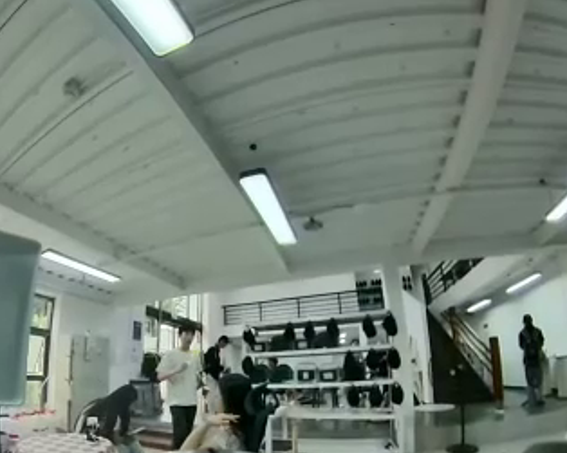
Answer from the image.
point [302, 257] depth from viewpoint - 447 centimetres
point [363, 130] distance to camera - 228 centimetres
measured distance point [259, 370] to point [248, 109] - 304 centimetres
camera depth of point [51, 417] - 255 centimetres
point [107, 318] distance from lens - 429 centimetres
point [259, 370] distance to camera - 328 centimetres
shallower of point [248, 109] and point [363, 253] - Point [248, 109]
